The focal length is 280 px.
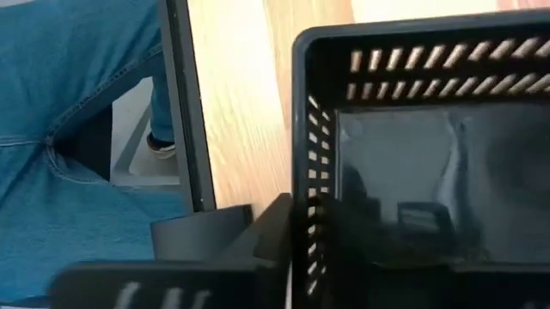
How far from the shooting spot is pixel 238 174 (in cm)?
15.5

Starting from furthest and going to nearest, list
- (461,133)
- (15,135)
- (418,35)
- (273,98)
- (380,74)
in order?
(15,135)
(273,98)
(461,133)
(380,74)
(418,35)

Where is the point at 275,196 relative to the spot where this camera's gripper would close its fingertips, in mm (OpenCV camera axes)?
(-12, 3, 41)

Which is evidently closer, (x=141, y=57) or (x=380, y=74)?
(x=380, y=74)

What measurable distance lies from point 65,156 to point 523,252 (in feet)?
1.953

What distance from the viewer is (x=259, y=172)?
0.153m

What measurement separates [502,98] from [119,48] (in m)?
0.501

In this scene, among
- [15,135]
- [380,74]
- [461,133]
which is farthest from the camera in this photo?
[15,135]

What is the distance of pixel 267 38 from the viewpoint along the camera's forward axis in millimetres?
157

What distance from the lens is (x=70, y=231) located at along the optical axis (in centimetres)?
38.3

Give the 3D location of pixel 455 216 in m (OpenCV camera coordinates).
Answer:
(0.083, 0.029, 0.129)

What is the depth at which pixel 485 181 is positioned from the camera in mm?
128

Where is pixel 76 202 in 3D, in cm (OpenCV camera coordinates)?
(-29.3, 6.9, 40.3)

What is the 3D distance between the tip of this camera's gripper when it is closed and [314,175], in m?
0.011

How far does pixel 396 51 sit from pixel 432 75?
26 mm

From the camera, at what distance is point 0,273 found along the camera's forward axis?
37.0 centimetres

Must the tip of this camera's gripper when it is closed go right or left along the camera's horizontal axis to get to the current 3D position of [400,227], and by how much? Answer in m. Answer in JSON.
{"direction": "right", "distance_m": 0.048}

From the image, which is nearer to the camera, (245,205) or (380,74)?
(380,74)

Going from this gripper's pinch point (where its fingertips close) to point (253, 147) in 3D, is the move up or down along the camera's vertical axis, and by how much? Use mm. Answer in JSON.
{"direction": "up", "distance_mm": 23}

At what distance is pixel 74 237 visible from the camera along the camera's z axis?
1.244ft

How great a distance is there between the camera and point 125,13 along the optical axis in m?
0.429

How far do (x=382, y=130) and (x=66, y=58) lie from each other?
1.665 feet

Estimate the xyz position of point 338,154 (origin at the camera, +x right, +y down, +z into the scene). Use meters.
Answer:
(0.030, -0.001, 0.140)

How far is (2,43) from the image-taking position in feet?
1.395

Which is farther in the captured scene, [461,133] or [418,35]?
[461,133]

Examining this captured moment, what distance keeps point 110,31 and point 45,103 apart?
6.00 inches

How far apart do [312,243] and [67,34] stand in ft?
1.721
